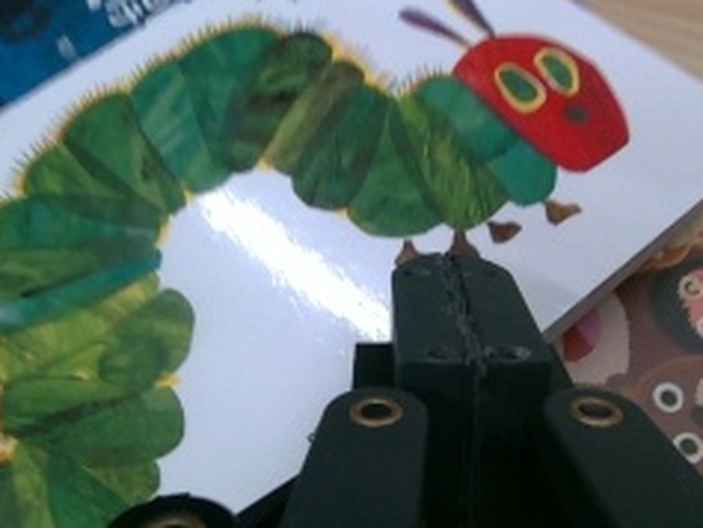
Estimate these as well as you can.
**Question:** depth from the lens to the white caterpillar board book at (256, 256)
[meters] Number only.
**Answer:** 0.130

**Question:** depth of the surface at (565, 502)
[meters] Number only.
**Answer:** 0.059

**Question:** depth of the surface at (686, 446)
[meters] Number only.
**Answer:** 0.117

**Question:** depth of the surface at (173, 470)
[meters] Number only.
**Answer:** 0.113

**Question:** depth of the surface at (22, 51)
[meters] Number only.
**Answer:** 0.203

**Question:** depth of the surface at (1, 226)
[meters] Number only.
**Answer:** 0.147

